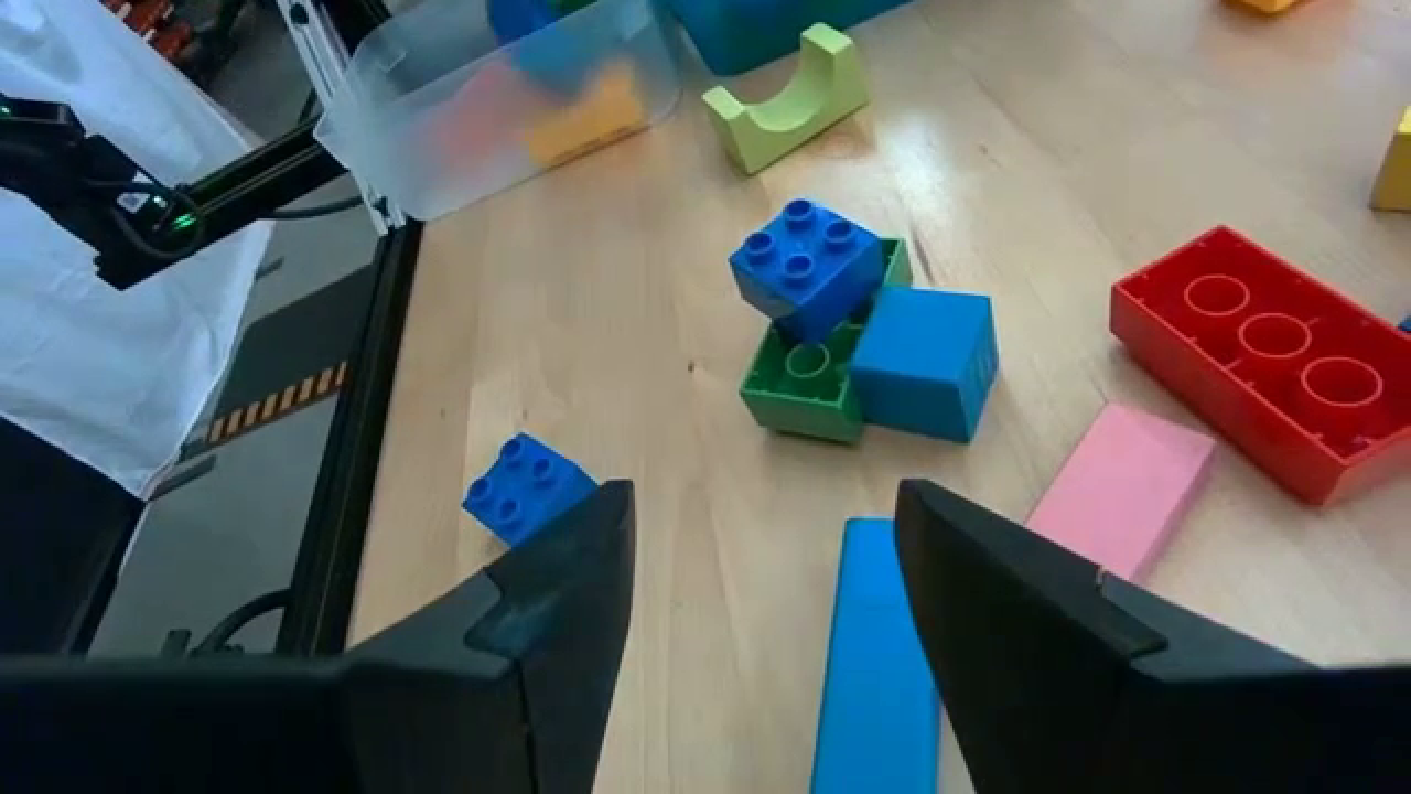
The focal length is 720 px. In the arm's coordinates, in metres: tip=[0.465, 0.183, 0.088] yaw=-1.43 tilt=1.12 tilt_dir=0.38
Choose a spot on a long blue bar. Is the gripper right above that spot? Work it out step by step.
Long blue bar: at (876, 660)
Spot straight below the gripper: (887, 667)
Gap right in the image ~ -0.002 m
Gap up in the image ~ 0.002 m
Image right, in the arm's axes = (cos(yaw), sin(yaw)) = (cos(-1.43), sin(-1.43)) = (0.140, -0.990)
Image up, in the arm's axes = (-sin(yaw), cos(yaw)) = (0.990, 0.140)
Move = gap right * image right + gap up * image up = -0.002 * (0.140, -0.990) + 0.002 * (0.990, 0.140) = (0.002, 0.002) m
Goal = tip + move = (0.465, 0.183) + (0.002, 0.002) = (0.467, 0.185) m
Length of the move = sqrt(0.002**2 + 0.002**2) = 0.003 m
Lined up (within 0.02 m)? 0.003 < 0.02, so yes
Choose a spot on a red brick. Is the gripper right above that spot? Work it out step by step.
Red brick: at (1266, 362)
Spot straight below the gripper: (887, 667)
Gap right in the image ~ 0.094 m
Gap up in the image ~ 0.051 m
Image right, in the arm's axes = (cos(yaw), sin(yaw)) = (cos(-1.43), sin(-1.43)) = (0.140, -0.990)
Image up, in the arm's axes = (-sin(yaw), cos(yaw)) = (0.990, 0.140)
Move = gap right * image right + gap up * image up = 0.094 * (0.140, -0.990) + 0.051 * (0.990, 0.140) = (0.064, -0.086) m
Goal = tip + move = (0.465, 0.183) + (0.064, -0.086) = (0.529, 0.097) m
Length of the move = sqrt(0.064**2 + (-0.086)**2) = 0.107 m
Lined up (within 0.02 m)? 0.107 >= 0.02, so no
